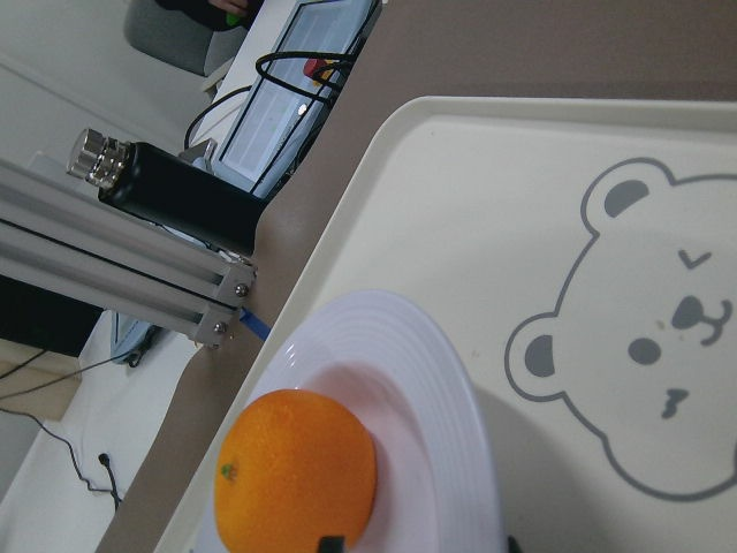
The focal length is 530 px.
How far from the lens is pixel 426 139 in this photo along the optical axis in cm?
32.5

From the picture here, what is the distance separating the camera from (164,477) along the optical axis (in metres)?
0.355

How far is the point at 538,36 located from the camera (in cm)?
30.2

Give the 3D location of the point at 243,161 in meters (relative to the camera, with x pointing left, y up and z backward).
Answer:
(0.149, 0.134, -0.631)

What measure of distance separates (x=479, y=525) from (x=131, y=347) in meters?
0.672

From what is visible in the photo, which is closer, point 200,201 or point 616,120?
point 616,120

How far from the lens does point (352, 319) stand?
190mm

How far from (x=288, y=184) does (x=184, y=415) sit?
18.4cm

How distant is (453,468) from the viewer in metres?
0.139

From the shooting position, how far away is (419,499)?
0.162 meters

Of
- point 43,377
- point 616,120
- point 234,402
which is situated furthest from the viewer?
point 43,377

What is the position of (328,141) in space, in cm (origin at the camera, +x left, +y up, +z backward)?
(3.0, 10.1, -40.3)

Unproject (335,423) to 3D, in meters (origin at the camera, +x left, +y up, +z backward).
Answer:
(0.011, -0.050, -0.178)

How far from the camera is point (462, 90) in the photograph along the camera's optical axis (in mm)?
327

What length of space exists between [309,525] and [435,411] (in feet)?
0.181

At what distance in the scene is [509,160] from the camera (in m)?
0.274

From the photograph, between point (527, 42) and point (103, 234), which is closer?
point (527, 42)

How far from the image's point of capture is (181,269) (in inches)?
14.74

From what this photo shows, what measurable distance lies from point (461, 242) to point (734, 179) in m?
0.118

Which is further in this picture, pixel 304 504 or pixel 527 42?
pixel 527 42

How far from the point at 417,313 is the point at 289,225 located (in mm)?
236

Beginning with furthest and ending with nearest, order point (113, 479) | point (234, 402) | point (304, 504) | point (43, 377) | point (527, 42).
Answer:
point (43, 377) → point (113, 479) → point (234, 402) → point (527, 42) → point (304, 504)

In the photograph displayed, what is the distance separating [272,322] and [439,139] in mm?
157
